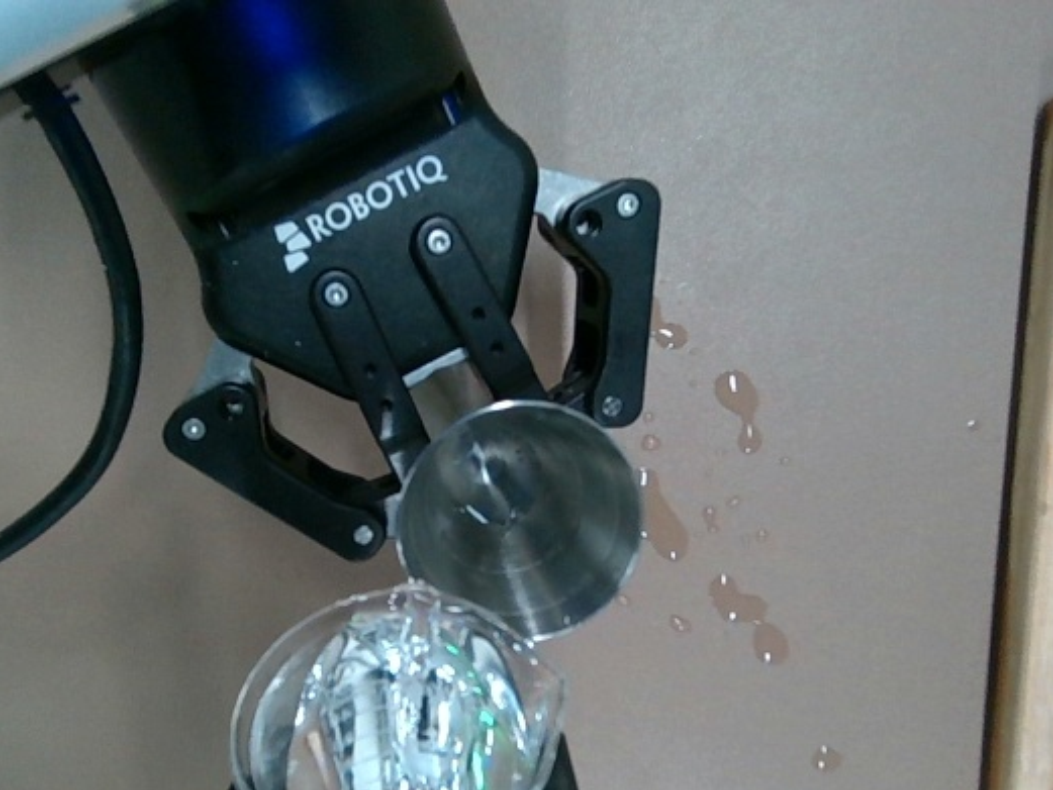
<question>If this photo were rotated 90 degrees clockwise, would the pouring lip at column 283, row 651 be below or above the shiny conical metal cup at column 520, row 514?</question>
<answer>above</answer>
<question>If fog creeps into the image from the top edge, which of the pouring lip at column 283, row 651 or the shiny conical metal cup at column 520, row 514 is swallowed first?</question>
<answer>the shiny conical metal cup</answer>
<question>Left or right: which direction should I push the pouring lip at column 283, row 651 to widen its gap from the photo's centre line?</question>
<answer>left</answer>
